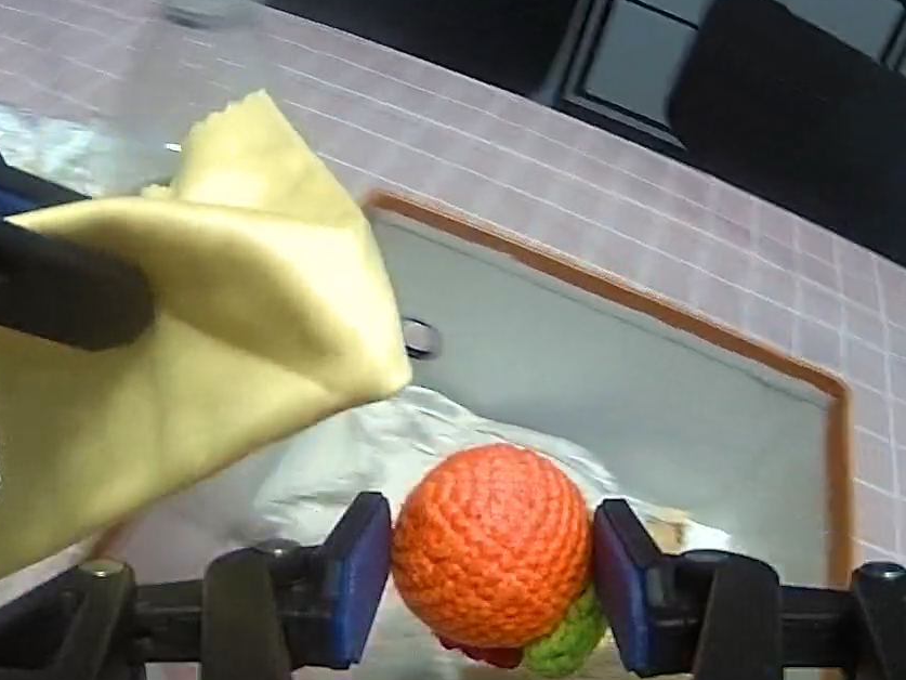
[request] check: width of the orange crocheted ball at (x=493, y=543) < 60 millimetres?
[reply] yes
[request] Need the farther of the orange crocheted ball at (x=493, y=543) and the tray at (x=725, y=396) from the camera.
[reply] The more distant is the tray.
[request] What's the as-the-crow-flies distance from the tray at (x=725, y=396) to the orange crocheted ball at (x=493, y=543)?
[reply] About 20.3 centimetres apart.
